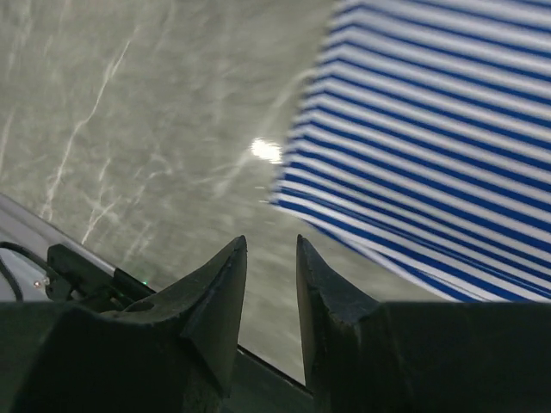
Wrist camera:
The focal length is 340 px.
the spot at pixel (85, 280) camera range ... 0.336 m.
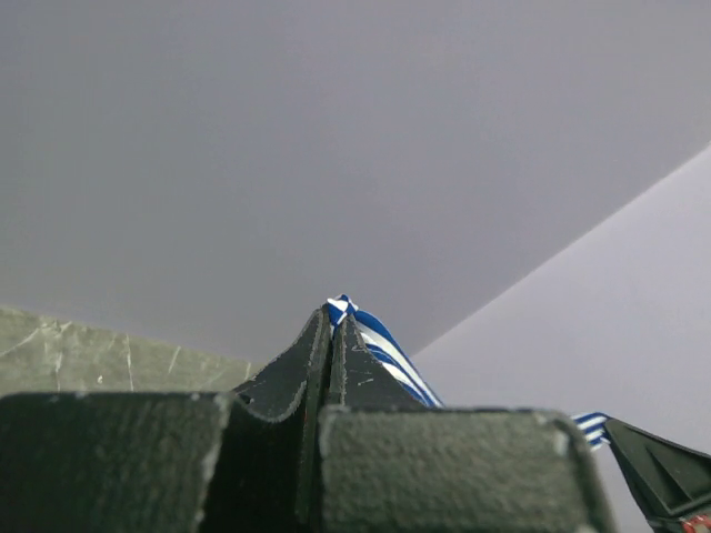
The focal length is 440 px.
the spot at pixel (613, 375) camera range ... 0.738 m.
